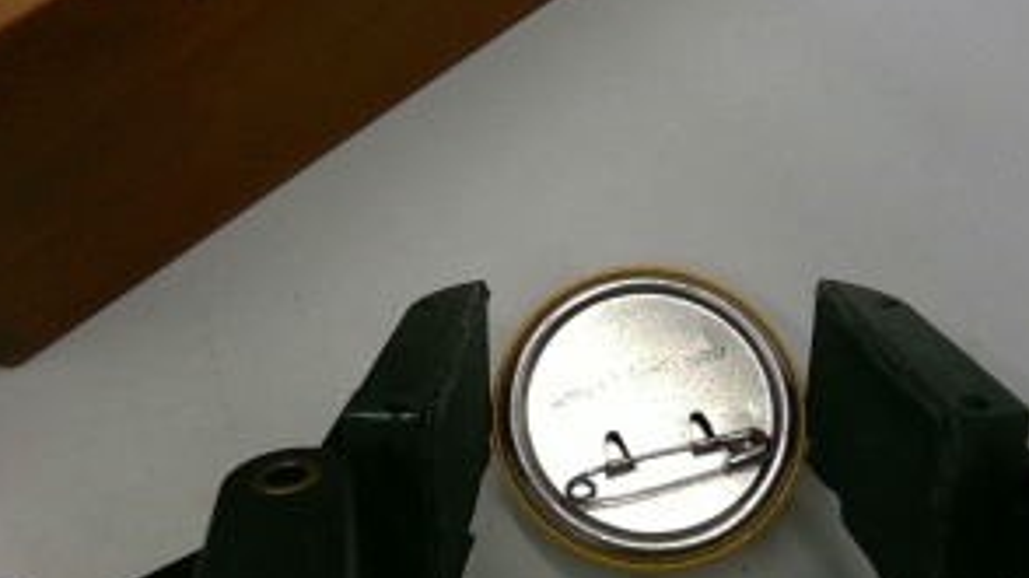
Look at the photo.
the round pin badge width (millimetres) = 36
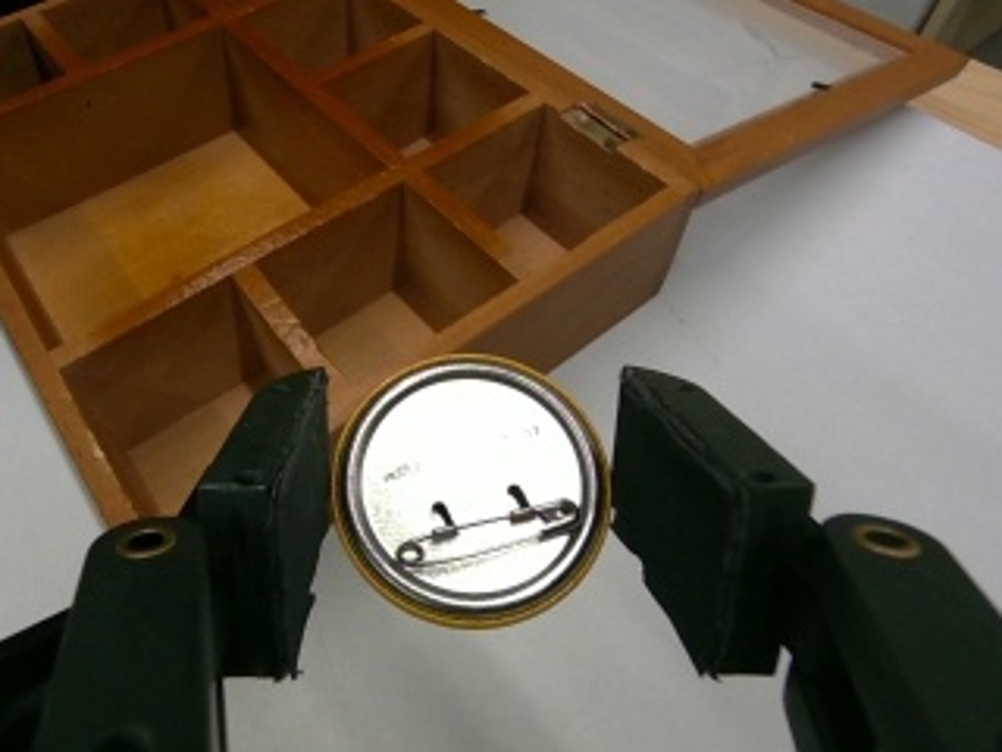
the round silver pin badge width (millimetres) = 36
